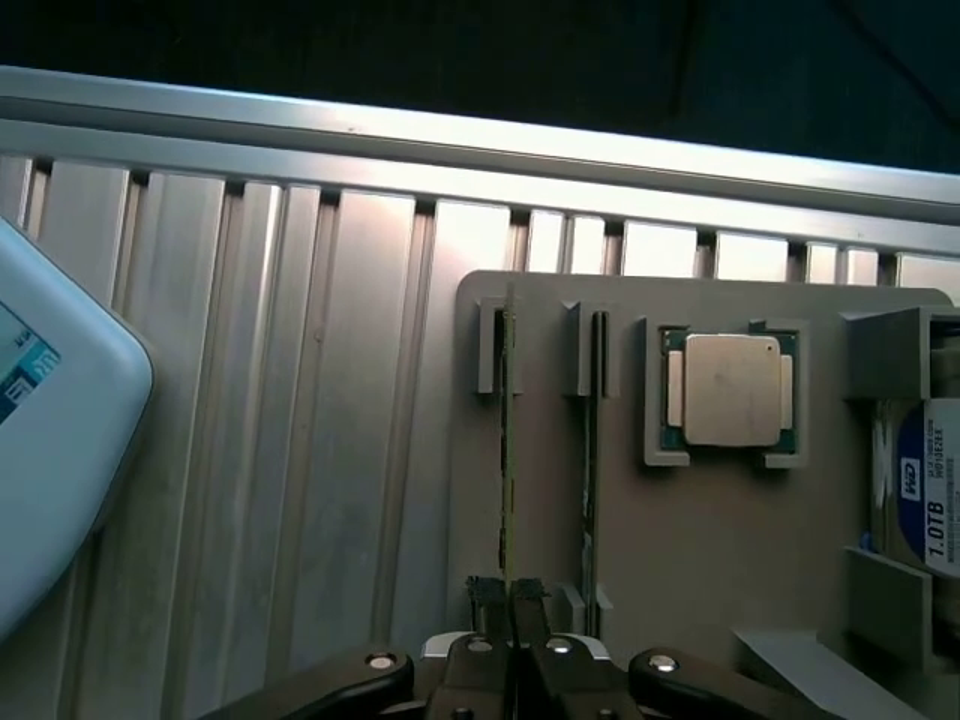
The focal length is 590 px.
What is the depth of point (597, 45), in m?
1.14
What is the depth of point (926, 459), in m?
0.20
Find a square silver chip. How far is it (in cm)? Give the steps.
Pixel: (731, 371)
Edges: (733, 335), (733, 446)
Size in pixels = 446 − 335 = 111 px
Actual size ≈ 4.2 cm
Depth = focal length × actual size / size in pixels = 590 × 4.2 / 111 = 22.3 cm
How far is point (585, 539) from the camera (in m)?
0.22
